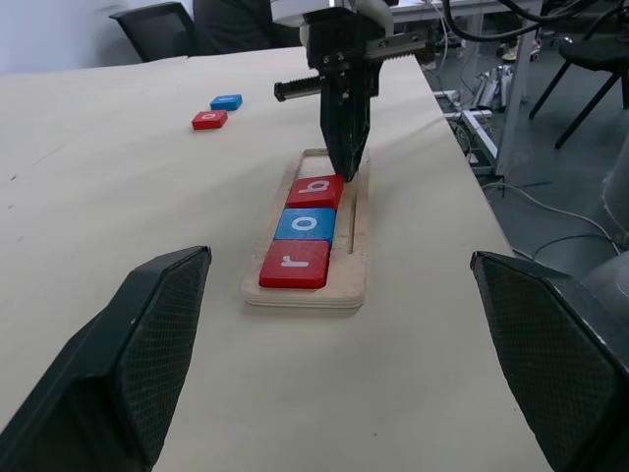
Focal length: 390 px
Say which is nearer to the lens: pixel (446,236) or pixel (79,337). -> Pixel (79,337)
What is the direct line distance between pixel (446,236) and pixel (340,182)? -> 0.074 meters
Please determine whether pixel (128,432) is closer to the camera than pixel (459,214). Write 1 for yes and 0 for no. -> 1
